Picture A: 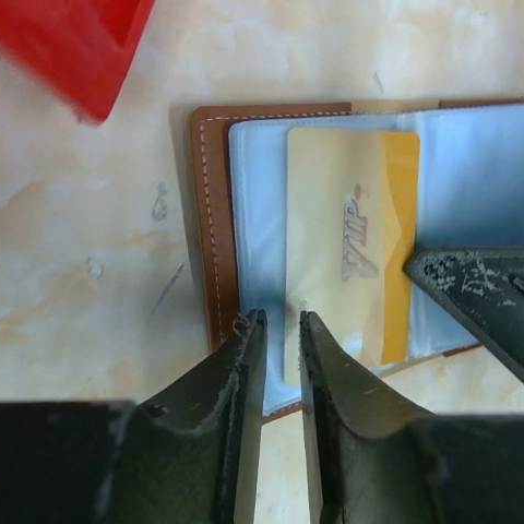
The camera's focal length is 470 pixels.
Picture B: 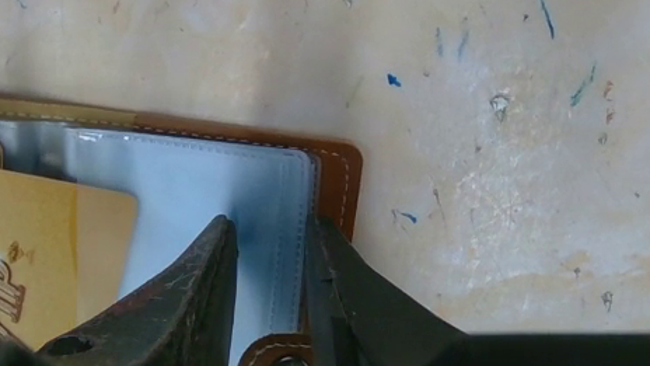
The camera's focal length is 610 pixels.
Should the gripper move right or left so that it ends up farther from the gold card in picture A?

left

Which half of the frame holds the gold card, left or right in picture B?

left

